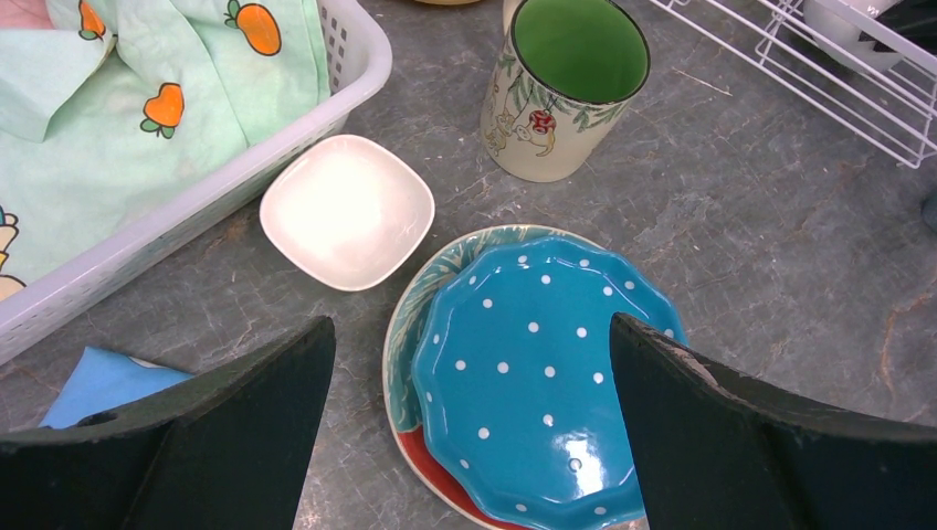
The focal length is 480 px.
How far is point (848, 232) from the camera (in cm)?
46.4
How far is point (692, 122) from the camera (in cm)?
46.8
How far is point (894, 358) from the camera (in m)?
0.427
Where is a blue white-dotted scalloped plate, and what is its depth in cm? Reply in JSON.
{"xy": [525, 435], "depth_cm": 31.6}
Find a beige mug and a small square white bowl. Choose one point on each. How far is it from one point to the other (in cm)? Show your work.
Beige mug: at (574, 57), depth ≈ 38.1 cm
Small square white bowl: at (346, 204), depth ≈ 34.7 cm
Gap across the image ≈ 21.2 cm
Depth gap = 38.1 - 34.7 = 3.4 cm
Total distance = √(gap across the image² + depth gap²) = √(21.2² + 3.4²) = 21.5 cm
